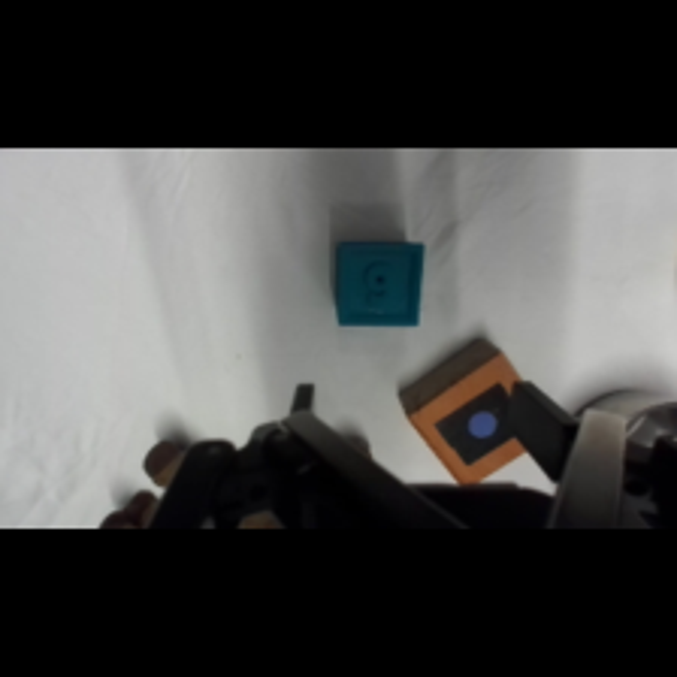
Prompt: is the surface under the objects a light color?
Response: Yes, the surface is white or light grey.

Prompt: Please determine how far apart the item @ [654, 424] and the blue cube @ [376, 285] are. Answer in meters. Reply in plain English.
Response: About 0.286 m, straight-line.

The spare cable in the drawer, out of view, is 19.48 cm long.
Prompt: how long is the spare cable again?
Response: 19.48 cm

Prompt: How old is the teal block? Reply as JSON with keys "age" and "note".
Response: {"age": null, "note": "can't tell age from a photo"}

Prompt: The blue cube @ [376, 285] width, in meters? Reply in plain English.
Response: Around 0.057 m, I'd say.

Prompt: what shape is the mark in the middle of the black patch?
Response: Round, a circle

